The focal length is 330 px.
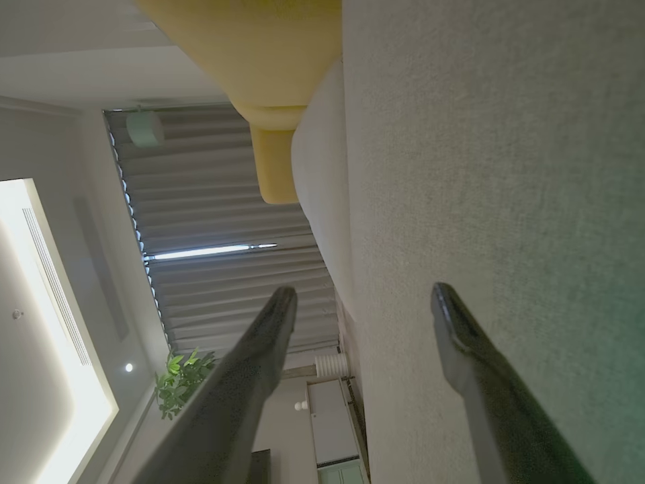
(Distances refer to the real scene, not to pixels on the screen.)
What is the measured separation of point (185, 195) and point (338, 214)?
11.052 ft

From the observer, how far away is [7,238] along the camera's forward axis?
2428 millimetres

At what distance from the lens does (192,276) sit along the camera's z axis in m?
3.89

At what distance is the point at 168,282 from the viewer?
387.8 centimetres

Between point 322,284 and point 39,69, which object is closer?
point 39,69

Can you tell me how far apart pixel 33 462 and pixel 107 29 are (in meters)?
2.74

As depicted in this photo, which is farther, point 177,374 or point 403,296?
point 177,374

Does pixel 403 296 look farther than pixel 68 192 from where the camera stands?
No

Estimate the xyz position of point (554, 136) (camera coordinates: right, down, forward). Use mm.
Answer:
(67, -31, 91)

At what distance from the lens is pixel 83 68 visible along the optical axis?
1.90 metres

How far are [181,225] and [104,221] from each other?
71.8 centimetres

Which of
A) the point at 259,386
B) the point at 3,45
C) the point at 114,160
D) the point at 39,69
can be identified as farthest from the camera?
the point at 114,160

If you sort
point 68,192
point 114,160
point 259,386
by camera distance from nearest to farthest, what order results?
point 259,386 → point 68,192 → point 114,160

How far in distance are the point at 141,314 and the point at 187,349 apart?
664 mm

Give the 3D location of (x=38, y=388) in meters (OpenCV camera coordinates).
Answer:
(-2.058, 1.066, 2.467)

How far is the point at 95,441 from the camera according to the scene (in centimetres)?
271.5

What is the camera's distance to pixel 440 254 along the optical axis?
16.3 cm

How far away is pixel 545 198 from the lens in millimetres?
96

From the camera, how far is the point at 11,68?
1750mm

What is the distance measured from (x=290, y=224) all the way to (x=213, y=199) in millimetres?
837

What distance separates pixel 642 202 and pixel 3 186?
328.1 cm

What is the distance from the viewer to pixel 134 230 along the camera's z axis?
3.68 metres

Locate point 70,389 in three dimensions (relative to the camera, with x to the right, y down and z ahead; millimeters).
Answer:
(-2043, 1201, 2762)
